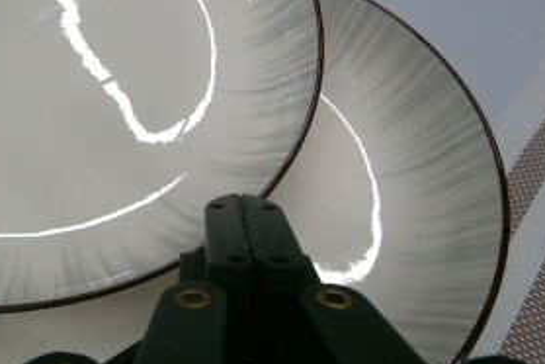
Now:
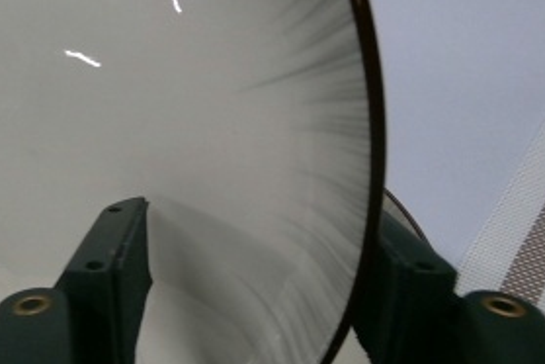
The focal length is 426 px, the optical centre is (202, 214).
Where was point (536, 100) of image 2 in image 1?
out of view
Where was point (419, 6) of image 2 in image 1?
out of view
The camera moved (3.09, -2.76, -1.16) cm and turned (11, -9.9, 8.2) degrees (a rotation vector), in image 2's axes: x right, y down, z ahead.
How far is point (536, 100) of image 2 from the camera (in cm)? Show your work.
Same point in image 1: out of view, so can't triangulate
Depth by eye ≈ 20.9 cm
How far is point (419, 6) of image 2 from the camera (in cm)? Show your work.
Same point in image 1: out of view, so can't triangulate
Depth by eye ≈ 29.5 cm
